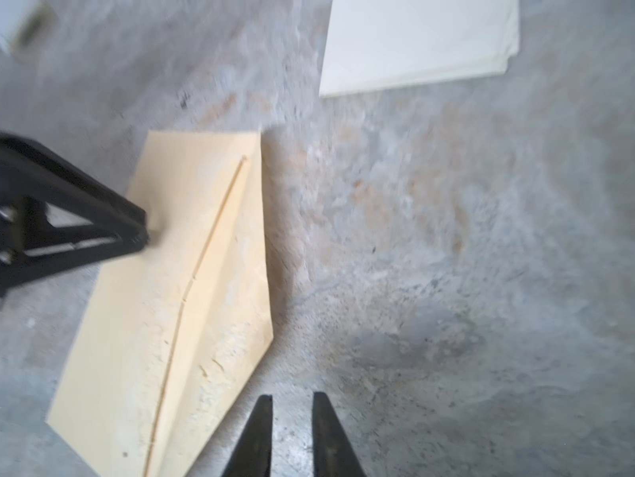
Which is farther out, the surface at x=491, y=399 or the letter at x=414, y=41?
letter at x=414, y=41

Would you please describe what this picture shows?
A cream-coloured folded paper item lies on a mottled grey surface beside a black gripper-like tool, with white paper at the top and dark gripper tips at the bottom edge.

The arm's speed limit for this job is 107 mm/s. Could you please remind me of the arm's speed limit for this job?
It is 107 mm/s.

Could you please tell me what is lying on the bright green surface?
The surface is actually a mottled grey rather than bright green, and pale paper items are lying on it.

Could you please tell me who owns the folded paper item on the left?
I'm afraid the photo can't tell me who owns it.

